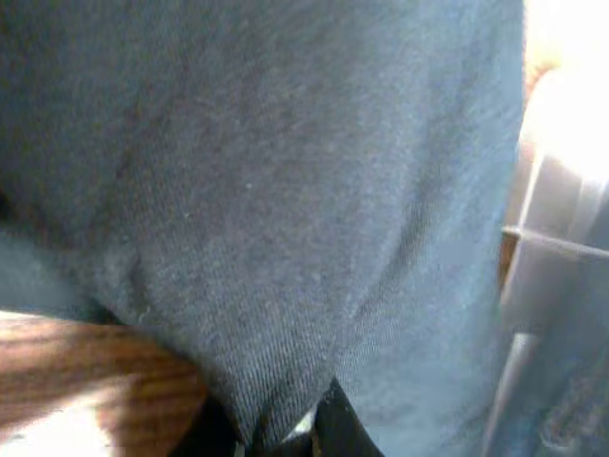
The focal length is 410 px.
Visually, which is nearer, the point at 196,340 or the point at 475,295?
the point at 196,340

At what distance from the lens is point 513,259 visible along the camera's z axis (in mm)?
173

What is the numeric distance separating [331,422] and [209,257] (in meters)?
0.042

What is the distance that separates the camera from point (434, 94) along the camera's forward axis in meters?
0.139

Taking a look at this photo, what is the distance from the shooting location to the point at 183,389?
0.103 metres

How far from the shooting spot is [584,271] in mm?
181

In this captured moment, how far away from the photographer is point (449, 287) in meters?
0.153

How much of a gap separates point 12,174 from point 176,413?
6.8cm

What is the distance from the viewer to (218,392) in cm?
7.1

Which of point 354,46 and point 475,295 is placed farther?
point 475,295

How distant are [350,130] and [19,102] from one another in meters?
0.076

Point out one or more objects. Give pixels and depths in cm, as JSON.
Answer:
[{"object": "dark cloth", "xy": [251, 191], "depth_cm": 9.6}, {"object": "container wall", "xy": [543, 292], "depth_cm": 18.0}]

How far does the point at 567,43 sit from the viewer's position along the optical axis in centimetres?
18.4

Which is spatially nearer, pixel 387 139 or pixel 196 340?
pixel 196 340

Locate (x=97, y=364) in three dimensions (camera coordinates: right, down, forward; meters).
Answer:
(-0.047, 0.031, 0.089)

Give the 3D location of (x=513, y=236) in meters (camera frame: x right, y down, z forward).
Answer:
(0.084, 0.003, 0.171)

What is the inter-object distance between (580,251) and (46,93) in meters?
0.203

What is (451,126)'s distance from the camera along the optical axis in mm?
145
